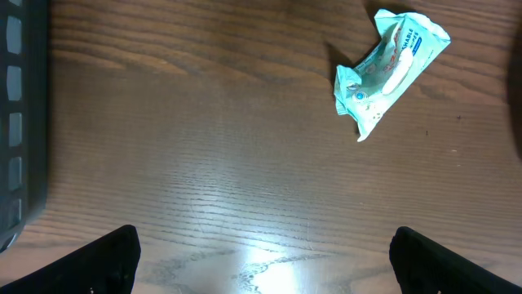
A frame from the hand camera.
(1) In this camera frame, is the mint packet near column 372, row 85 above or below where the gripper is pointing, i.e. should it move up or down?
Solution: up
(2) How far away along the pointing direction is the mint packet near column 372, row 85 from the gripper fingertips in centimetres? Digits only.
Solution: 16.9
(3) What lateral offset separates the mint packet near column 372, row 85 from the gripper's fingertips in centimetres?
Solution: right 9.9
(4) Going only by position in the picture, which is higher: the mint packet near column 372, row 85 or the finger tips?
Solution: the mint packet near column 372, row 85
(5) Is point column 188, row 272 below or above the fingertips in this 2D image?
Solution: below
